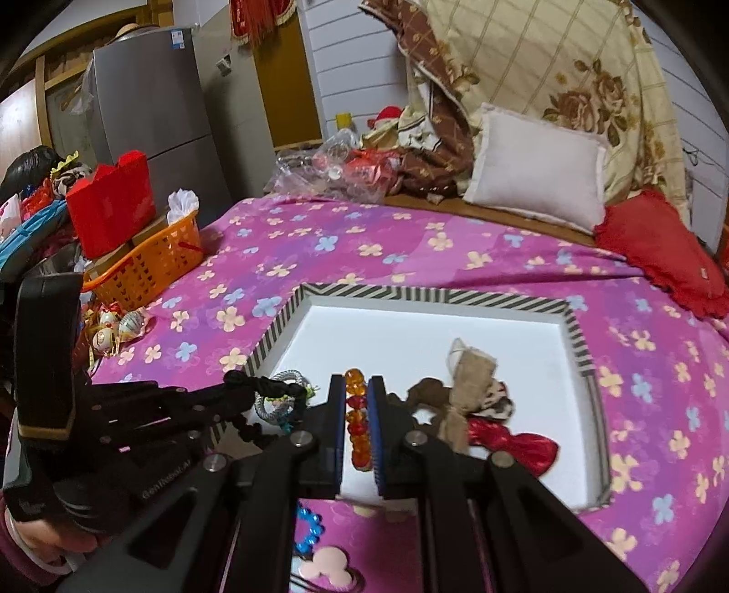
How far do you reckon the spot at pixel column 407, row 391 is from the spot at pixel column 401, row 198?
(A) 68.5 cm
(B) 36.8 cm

A

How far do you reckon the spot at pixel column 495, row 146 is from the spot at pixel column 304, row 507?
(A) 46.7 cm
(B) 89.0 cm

B

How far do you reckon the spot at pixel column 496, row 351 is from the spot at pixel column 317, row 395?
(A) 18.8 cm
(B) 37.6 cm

A

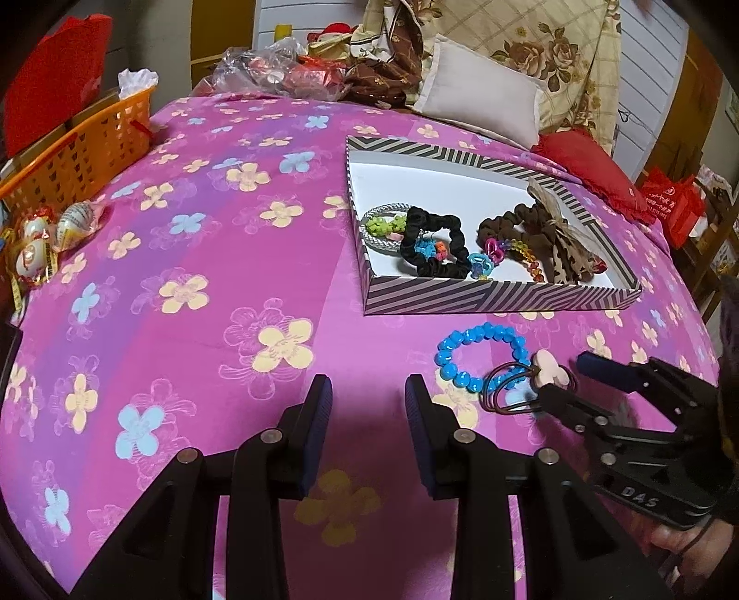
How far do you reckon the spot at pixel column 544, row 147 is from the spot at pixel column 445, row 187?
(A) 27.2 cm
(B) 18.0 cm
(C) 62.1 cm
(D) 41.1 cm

C

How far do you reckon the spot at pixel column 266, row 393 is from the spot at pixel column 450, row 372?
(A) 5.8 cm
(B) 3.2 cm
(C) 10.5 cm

C

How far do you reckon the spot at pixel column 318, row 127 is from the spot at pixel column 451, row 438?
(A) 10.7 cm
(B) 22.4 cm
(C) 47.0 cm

C

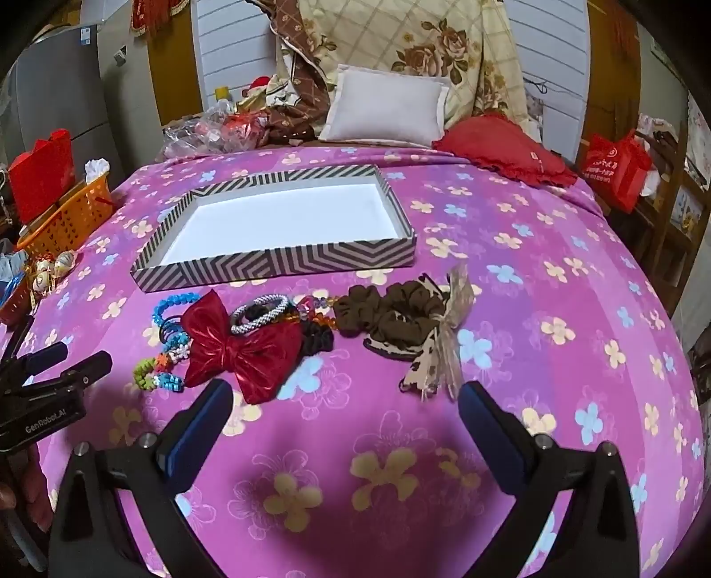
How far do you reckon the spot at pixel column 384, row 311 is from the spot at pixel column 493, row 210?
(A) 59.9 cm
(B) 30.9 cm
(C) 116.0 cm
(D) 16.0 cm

B

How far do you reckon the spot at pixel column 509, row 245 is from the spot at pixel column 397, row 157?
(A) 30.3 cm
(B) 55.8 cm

A

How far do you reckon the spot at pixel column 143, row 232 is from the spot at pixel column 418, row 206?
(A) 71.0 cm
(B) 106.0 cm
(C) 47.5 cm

C

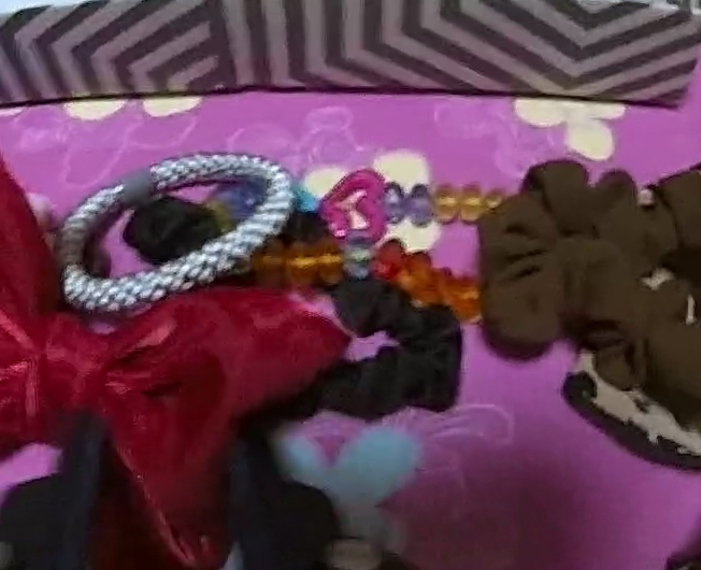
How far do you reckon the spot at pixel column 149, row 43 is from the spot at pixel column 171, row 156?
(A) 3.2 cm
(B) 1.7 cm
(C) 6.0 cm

A

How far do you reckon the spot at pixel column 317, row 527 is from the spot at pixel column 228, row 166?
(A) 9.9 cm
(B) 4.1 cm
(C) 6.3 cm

A

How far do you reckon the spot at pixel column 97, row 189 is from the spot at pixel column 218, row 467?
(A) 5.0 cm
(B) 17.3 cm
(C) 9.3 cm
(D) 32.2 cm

C

